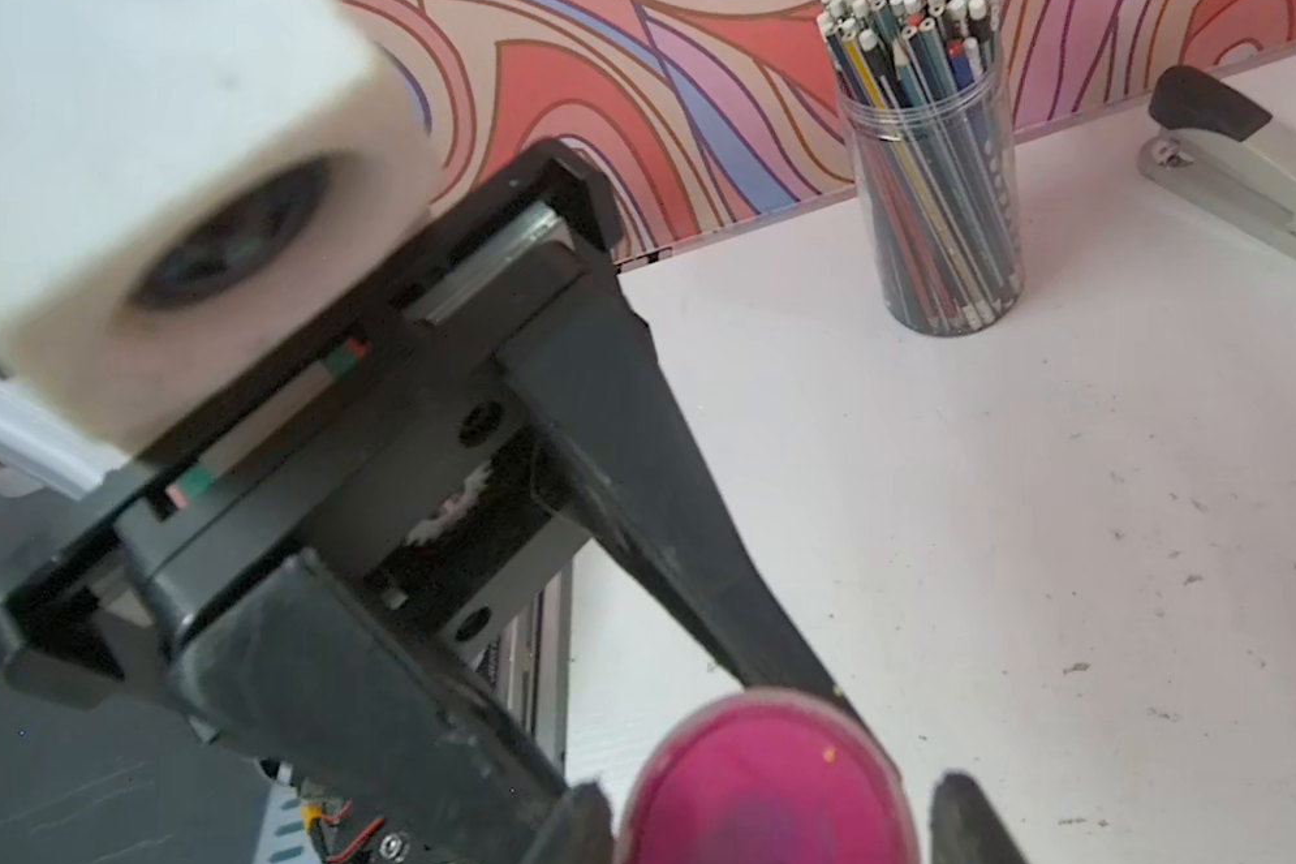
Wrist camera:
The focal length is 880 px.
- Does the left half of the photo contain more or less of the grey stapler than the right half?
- Less.
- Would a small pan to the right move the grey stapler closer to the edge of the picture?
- No.
